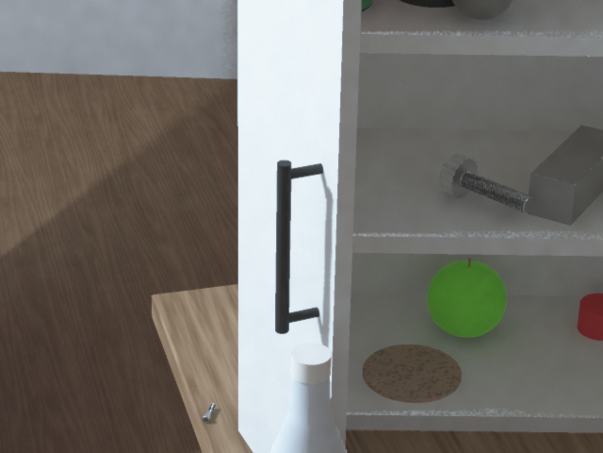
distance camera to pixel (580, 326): 1.70 m.
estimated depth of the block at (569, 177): 1.50 m.
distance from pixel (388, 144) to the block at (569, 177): 0.21 m.
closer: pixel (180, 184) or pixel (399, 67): Pixel (399, 67).
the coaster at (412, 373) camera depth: 1.63 m.
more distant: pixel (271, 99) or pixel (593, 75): Pixel (593, 75).
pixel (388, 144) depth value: 1.64 m.
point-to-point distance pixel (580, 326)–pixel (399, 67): 0.32 m.
